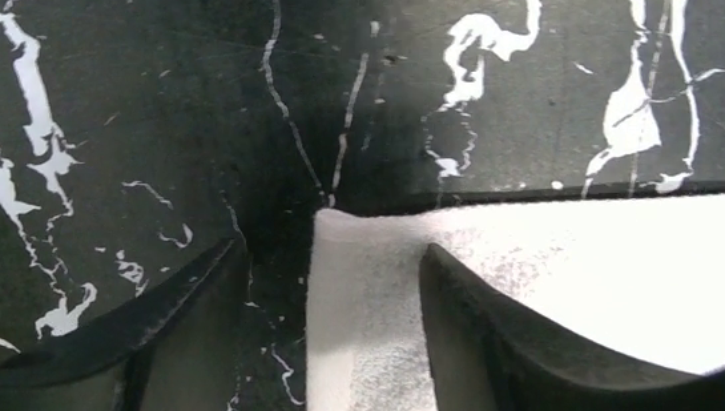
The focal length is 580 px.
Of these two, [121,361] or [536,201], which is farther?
[536,201]

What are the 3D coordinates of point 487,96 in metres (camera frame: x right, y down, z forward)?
(0.030, -0.026, 0.139)

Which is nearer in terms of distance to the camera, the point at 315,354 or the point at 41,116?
the point at 41,116

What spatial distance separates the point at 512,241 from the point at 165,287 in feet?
0.288

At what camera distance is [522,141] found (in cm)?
14.3

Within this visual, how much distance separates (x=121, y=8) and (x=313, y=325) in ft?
0.309

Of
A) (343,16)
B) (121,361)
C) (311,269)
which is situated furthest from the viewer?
(311,269)

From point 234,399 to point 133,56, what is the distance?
10.0 centimetres

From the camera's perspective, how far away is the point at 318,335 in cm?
16.0

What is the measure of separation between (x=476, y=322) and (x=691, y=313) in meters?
0.097

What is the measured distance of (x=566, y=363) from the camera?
7.6 centimetres

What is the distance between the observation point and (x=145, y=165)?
143mm

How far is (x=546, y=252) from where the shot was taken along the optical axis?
0.153 metres

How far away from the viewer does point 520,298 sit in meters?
0.157

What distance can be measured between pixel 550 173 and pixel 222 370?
9.2 centimetres

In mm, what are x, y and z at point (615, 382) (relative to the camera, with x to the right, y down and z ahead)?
(27, 19, 63)

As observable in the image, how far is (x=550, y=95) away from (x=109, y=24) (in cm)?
10.6

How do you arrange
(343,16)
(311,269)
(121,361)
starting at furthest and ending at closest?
(311,269) → (343,16) → (121,361)

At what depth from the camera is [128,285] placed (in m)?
0.154

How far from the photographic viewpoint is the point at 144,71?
0.135m

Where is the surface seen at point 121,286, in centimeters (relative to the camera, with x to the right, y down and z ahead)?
(-6.5, 2.2, 15.4)

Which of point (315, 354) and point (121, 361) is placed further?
point (315, 354)

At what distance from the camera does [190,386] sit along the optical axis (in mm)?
103
